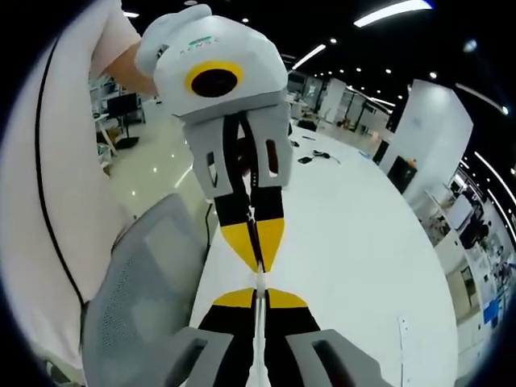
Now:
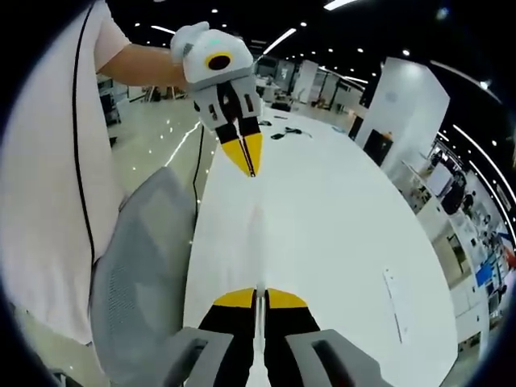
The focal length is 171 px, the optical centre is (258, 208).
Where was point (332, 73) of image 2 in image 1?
[359, 94]
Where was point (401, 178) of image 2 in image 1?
[423, 207]
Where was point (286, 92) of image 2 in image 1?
[313, 110]
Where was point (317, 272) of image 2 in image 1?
[332, 326]
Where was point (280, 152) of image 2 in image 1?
[307, 179]
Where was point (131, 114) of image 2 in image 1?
[157, 115]
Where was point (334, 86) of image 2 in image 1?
[361, 107]
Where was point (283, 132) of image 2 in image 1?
[311, 156]
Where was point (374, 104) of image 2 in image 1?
[400, 129]
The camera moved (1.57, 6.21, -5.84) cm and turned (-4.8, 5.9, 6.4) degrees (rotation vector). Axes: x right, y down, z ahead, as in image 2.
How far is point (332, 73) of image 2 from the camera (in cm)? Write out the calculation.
Same point in image 1: (359, 94)
Lens distortion: too large to triangulate
Estimated depth ≈ 431.6 cm
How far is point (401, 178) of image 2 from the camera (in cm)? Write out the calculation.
Same point in image 1: (423, 207)
Lens distortion: too large to triangulate
Estimated depth ≈ 228.1 cm
